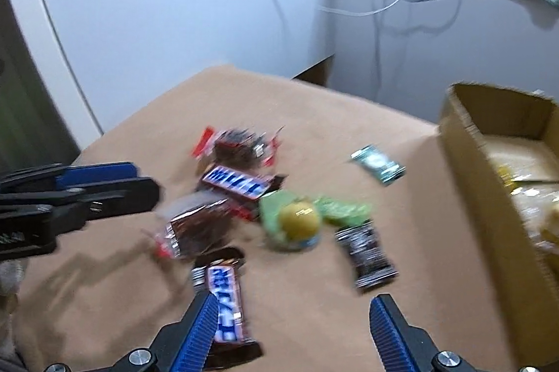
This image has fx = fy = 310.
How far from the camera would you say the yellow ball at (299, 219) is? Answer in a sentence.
The distance between the lens and the yellow ball at (299, 219) is 21 cm.
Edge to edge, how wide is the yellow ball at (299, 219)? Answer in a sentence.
The estimated width of the yellow ball at (299, 219) is 3 cm.
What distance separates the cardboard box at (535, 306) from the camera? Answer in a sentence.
The z-distance from the camera to the cardboard box at (535, 306) is 13 cm.
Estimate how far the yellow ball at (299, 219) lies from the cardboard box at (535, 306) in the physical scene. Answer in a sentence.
The real-world distance between the cardboard box at (535, 306) and the yellow ball at (299, 219) is approximately 17 cm.
